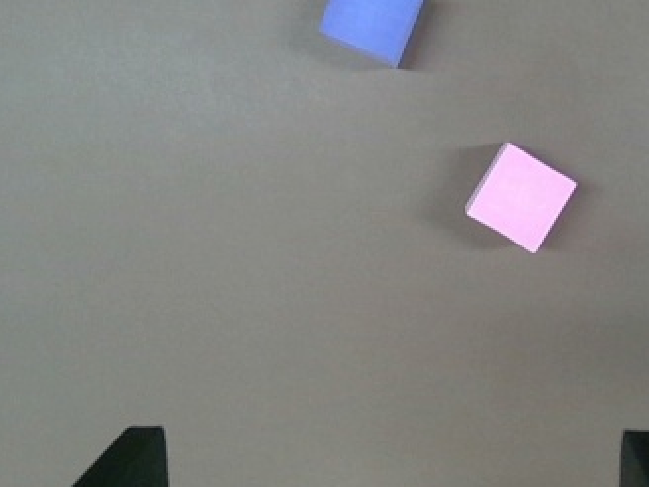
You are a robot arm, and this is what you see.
**Question:** depth of the spot at (97,137)
Measure in inches.
**Answer:** 26.0 inches

**Question:** Quick one: depth of the spot at (185,173)? Measure in inches.
**Answer:** 25.7 inches

**Question:** Estimate, in the real 3D scene, the distance from the spot at (485,369) to the spot at (97,137). Measure in inches.
**Answer:** 14.7 inches

**Question:** The spot at (467,266) — depth? Measure in inches.
**Answer:** 24.7 inches

**Question:** I need to know: is the spot at (485,369) over 10 inches from the camera?
**Answer:** yes

**Question:** How far off is the spot at (185,375) from whoever took this picture? Measure in inches.
**Answer:** 26.6 inches

